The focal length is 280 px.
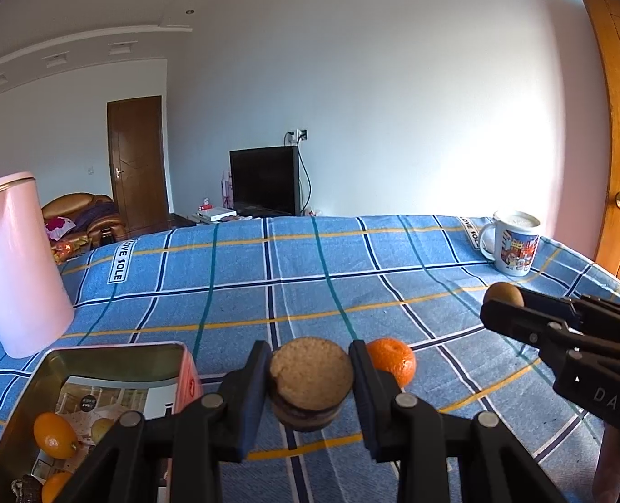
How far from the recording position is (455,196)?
1.121 metres

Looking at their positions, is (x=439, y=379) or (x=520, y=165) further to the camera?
(x=520, y=165)

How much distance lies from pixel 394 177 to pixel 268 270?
1148 mm

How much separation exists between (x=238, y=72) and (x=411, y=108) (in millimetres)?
1662

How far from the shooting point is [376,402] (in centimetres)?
7.3

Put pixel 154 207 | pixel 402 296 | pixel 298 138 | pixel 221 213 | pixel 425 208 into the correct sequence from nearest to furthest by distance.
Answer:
pixel 402 296 → pixel 425 208 → pixel 298 138 → pixel 221 213 → pixel 154 207

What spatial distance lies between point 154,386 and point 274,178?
1659mm

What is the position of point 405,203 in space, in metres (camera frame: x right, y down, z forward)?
(0.479, -0.246, 1.327)

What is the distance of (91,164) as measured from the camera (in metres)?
2.900

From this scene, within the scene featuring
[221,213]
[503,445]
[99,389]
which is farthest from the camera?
[221,213]

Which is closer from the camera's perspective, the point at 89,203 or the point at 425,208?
the point at 425,208

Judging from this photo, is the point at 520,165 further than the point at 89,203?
No

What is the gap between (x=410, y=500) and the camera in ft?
0.123

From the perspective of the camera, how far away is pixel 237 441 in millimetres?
61

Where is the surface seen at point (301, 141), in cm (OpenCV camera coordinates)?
(-5.6, -72.3, 172.4)

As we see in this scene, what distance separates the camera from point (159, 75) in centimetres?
323.0

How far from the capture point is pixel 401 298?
32.8 cm

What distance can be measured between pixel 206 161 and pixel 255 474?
122.64 inches

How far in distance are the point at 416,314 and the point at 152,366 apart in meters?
0.274

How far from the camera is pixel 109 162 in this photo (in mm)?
3116

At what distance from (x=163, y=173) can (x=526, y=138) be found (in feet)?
14.640

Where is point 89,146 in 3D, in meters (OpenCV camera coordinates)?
(-3.086, -1.592, 2.804)

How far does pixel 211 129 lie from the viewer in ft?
8.439
